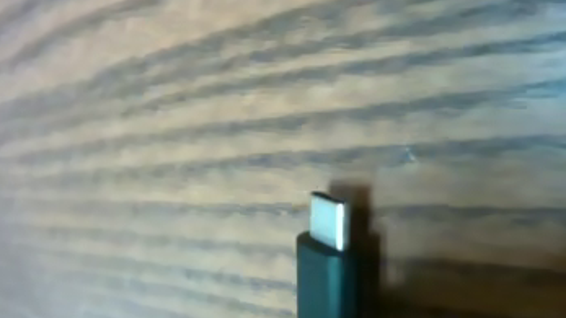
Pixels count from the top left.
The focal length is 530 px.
> For this image, determine the depth of the charger at <330, 279>. [millimeters] No need to be exact.
81
> is the camera less than 130 mm away from point <455, 83>
Answer yes or no.
Yes
> Give me the range from the camera to point <163, 315>. [millimeters] No need to be exact.
131
> Which of point <472, 10> and point <2, 279> is at the front, depth-wise?
point <472, 10>
> Along the viewing direction, how far away is point <287, 22>? [millimeters] No need to be exact.
84
> For the log: distance between point <198, 44> and the charger at <330, 279>? [millimeters] No need to be exact.
47
